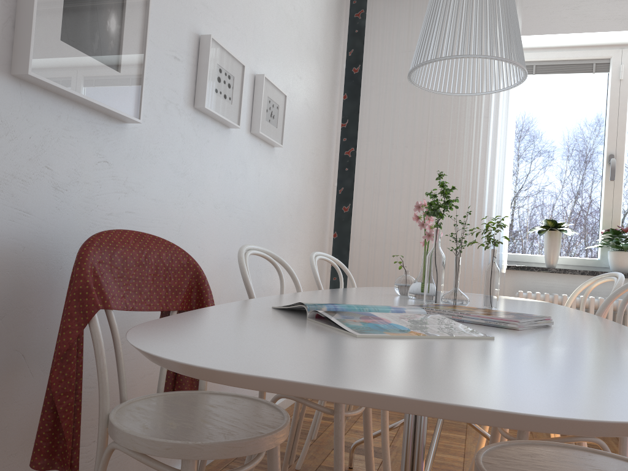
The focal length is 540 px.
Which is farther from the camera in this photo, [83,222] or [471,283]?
[471,283]

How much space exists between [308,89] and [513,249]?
179 cm

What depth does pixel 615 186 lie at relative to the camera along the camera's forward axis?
3.57 m

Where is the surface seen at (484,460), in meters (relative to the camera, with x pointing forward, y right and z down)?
(1.08, 0.34, 0.43)

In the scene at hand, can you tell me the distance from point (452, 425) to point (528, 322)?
214 cm

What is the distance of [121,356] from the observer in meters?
1.29

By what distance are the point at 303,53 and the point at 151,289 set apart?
7.01 ft

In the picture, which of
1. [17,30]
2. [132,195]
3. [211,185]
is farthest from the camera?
[211,185]

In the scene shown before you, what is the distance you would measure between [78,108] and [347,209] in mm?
2577

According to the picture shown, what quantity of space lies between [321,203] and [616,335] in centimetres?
262

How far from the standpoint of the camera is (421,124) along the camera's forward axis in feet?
12.1

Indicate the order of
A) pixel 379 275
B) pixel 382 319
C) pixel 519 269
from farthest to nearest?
pixel 379 275, pixel 519 269, pixel 382 319

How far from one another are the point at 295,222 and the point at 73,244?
5.91 feet

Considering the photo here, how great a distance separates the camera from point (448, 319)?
1.04 meters

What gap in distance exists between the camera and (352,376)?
1.80 feet

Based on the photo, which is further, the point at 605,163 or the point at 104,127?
the point at 605,163

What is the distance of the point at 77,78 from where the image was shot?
4.51 ft

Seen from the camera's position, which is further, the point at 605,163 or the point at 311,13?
the point at 605,163

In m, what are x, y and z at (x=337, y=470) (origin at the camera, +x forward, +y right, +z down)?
(1.56, 0.07, 0.65)

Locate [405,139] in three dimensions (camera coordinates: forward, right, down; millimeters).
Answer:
(3685, 621, -715)

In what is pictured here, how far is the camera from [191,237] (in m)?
2.05

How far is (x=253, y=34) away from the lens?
2466 millimetres

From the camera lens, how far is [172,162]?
1.89 m
